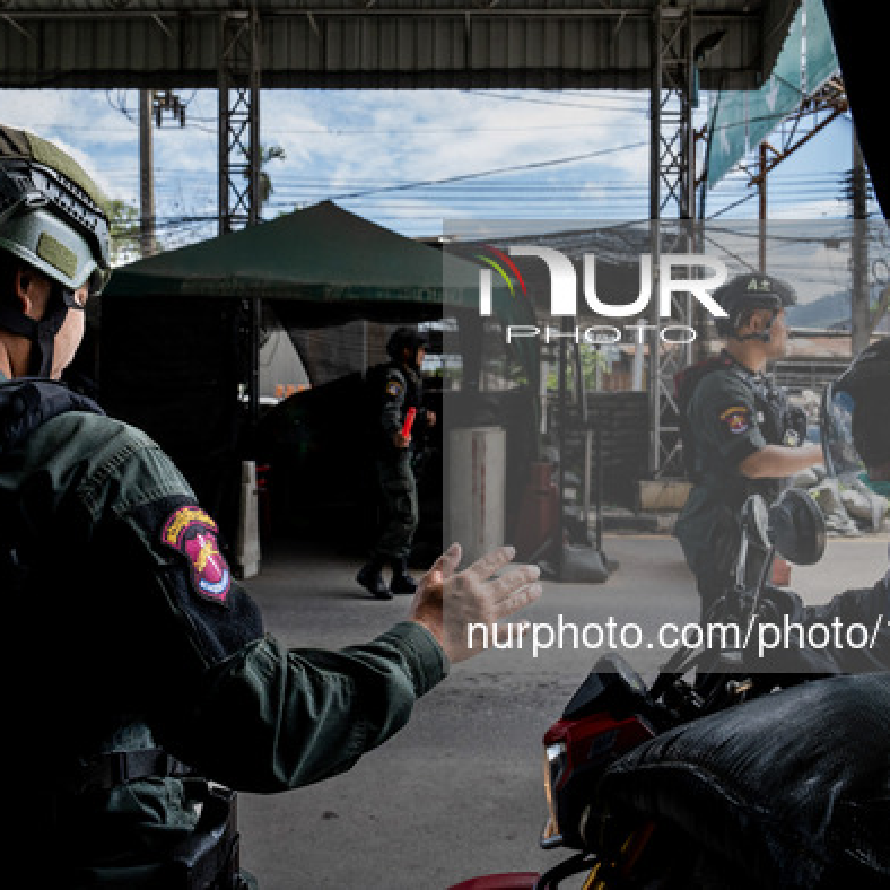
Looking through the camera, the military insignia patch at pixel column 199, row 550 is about 1.20 m away.
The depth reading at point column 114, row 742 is 1.23 m.
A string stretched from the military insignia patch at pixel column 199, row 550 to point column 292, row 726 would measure 0.19 m.
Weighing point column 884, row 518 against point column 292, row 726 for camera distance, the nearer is point column 292, row 726.
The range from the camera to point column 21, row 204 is 1.31 m.
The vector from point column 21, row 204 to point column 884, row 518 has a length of 1.10 m.
